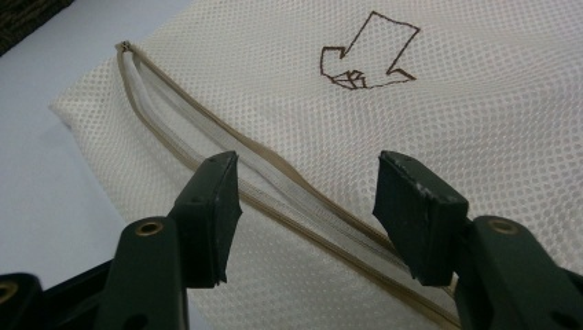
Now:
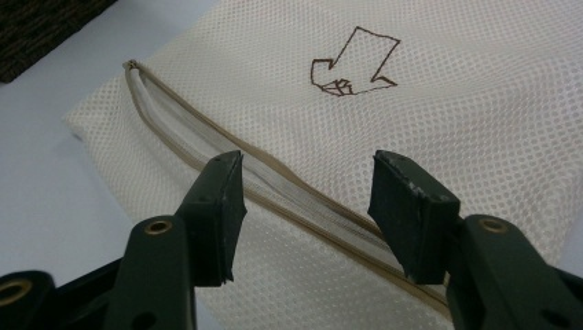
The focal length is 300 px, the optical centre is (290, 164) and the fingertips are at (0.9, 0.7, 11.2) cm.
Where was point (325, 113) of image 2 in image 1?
[335, 108]
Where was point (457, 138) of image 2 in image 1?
[482, 142]
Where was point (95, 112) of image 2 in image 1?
[85, 98]
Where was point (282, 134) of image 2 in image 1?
[287, 129]
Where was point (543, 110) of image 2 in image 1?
[580, 114]
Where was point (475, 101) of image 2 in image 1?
[504, 101]
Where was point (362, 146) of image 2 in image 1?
[377, 148]
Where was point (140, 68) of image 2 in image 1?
[134, 50]
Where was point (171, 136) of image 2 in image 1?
[164, 131]
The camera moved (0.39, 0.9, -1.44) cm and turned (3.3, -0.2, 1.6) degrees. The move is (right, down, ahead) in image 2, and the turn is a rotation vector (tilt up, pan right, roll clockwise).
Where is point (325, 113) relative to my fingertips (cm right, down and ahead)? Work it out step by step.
Same point in image 1: (335, 108)
Lens distortion: small
Corrected for the turn = (335, 108) rotated by (-3.3, 0.2, -1.6) degrees = (334, 124)
Parallax in y = 124 - 113 = 11 px
Pixels from centre = 124 - 164 = -40 px
Depth = (focal length * move down - pixels from centre * move ahead) / parallax = (300 * 0.9 - (-40) * (-1.44)) / 11 = (270 - 57.6) / 11 = 212.4 / 11 = 19.3 cm
Right of the camera = (x - centre x) * depth / focal length = (325 - 290) * 19.3 / 300 = 2.3 cm
Down from the camera = (y - centre y) * depth / focal length = (113 - 164) * 19.3 / 300 = -3.3 cm
Offset = (right, down, depth) - fingertips = (2.3, -3.3, 19.3) - (0.9, 0.7, 11.2) = (1.4, -4.0, 8.1) cm
Between the fingers? no
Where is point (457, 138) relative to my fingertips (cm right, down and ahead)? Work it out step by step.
Same point in image 1: (482, 142)
Lens distortion: small
Corrected for the turn = (482, 142) rotated by (-3.3, 0.2, -1.6) degrees = (482, 154)
Parallax in x = 482 - 457 = 25 px
Pixels from centre = 482 - 290 = 192 px
Depth = (focal length * move right - pixels from centre * move ahead) / parallax = (300 * 0.39 - 192 * (-1.44)) / 25 = (117 - (-276.48)) / 25 = 393.48 / 25 = 15.7 cm
Right of the camera = (x - centre x) * depth / focal length = (457 - 290) * 15.7 / 300 = 8.7 cm
Down from the camera = (y - centre y) * depth / focal length = (138 - 164) * 15.7 / 300 = -1.4 cm
Offset = (right, down, depth) - fingertips = (8.7, -1.4, 15.7) - (0.9, 0.7, 11.2) = (7.8, -2.1, 4.5) cm
Between the fingers? no
